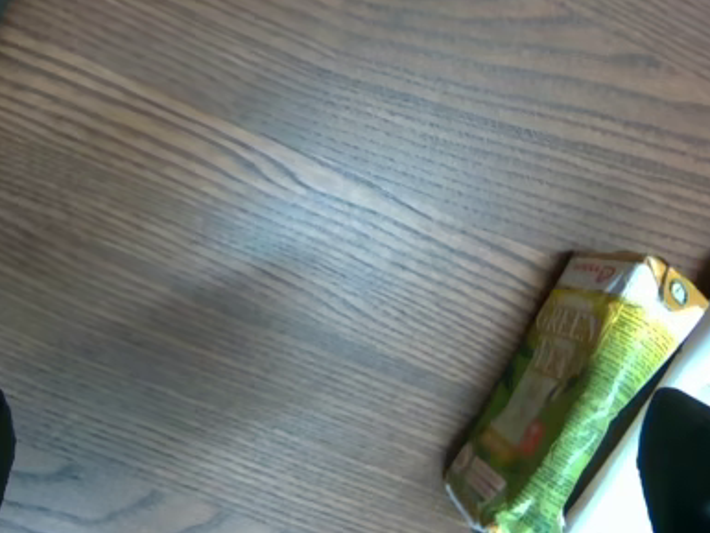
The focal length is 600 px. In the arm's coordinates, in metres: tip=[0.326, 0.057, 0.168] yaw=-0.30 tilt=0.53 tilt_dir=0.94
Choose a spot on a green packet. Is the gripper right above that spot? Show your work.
Green packet: at (622, 308)
Going straight down, the gripper lands at: (241, 301)
Error right in the image ≈ 0.151 m
Error up in the image ≈ 0.001 m
Image right, in the arm's axes = (cos(yaw), sin(yaw)) = (cos(-0.30), sin(-0.30)) = (0.955, -0.296)
Image up, in the arm's axes = (-sin(yaw), cos(yaw)) = (0.296, 0.955)
Move = error right * image right + error up * image up = 0.151 * (0.955, -0.296) + 0.001 * (0.296, 0.955) = (0.145, -0.044) m
Goal = tip + move = (0.326, 0.057) + (0.145, -0.044) = (0.471, 0.013) m
Length of the move = sqrt(0.145^2 + (-0.044)^2) = 0.152 m
Lined up (within 0.02 m)? 0.152 >= 0.02, so no
